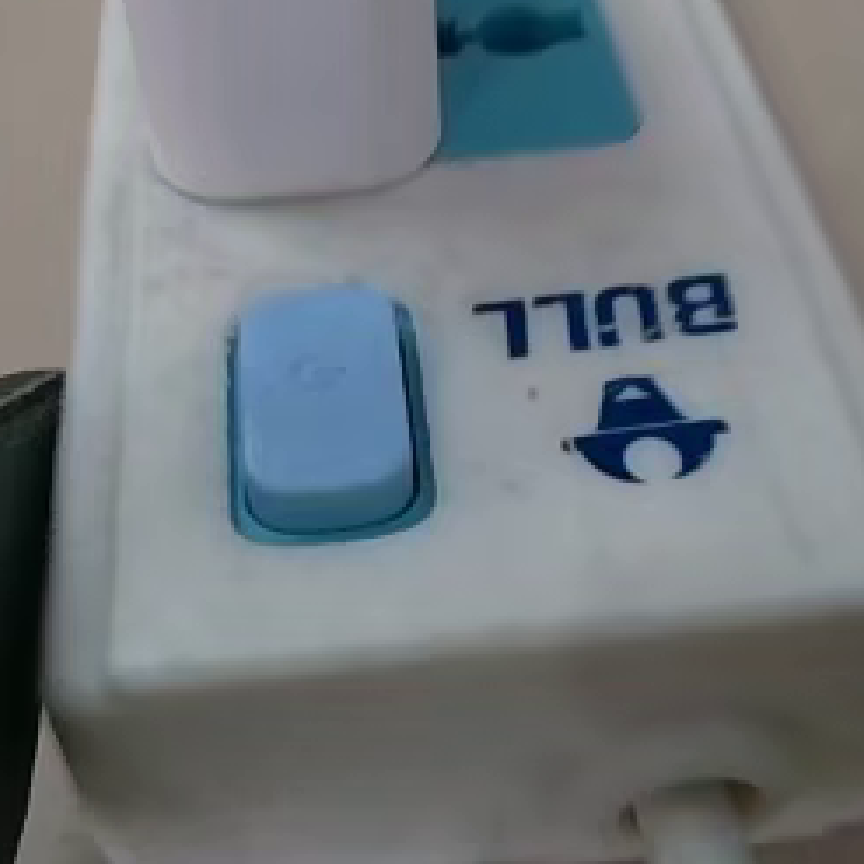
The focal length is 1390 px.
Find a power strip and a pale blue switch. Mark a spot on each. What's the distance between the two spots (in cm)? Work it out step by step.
Power strip: at (676, 564), depth ~ 8.7 cm
Pale blue switch: at (316, 379), depth ~ 8.9 cm
Difference across the image ~ 2.6 cm
Depth difference = 8.9 - 8.7 = 0.2 cm
Distance = sqrt(difference across the image**2 + depth difference**2) = sqrt(2.6**2 + 0.2**2) = 2.6 cm
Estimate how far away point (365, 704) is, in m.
0.085
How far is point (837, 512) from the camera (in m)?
0.089
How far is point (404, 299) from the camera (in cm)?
10.1
